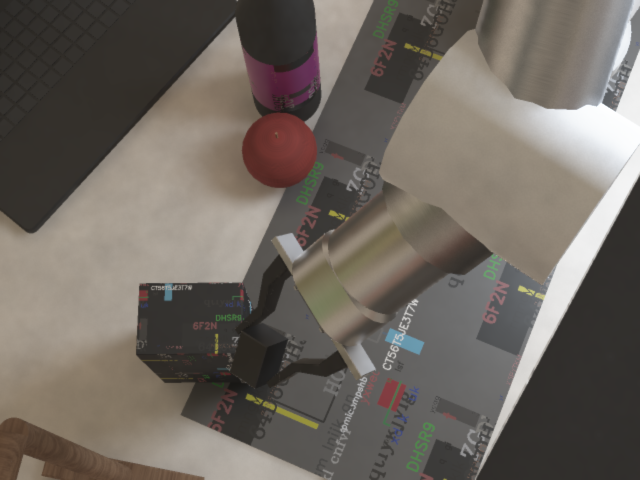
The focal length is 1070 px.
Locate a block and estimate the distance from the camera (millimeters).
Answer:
(258,355), 776 millimeters

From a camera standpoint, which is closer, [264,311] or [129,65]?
[264,311]

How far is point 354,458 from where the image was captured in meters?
1.07

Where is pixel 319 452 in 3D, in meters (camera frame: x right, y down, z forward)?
(-0.001, 0.213, 1.074)

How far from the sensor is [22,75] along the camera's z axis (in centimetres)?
119.7

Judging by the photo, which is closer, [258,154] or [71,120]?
[258,154]

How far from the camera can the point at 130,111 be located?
1.18m

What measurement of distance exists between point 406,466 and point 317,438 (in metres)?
0.09

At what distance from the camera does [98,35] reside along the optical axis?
120.8 centimetres

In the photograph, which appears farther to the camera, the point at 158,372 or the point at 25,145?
the point at 25,145

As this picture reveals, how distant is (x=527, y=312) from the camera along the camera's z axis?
3.638 ft

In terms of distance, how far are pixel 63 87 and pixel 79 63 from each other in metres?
0.03

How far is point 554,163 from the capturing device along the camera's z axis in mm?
593

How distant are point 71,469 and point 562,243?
472 millimetres

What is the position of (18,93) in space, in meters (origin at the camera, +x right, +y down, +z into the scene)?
(-0.335, -0.163, 1.190)

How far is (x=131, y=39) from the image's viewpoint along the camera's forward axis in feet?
3.96

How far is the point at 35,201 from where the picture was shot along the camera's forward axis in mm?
1153

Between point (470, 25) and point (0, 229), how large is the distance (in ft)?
1.86
